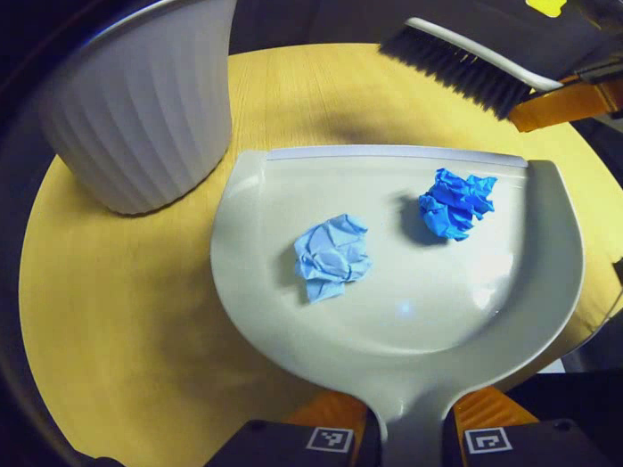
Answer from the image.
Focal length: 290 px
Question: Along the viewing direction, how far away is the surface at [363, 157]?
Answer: 17.7 cm

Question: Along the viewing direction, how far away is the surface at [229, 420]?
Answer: 16.2 cm

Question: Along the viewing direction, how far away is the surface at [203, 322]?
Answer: 20.3 cm

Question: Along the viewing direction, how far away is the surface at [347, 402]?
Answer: 9.8 cm

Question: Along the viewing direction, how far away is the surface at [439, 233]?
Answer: 14.6 cm

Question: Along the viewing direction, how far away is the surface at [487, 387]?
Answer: 8.6 cm

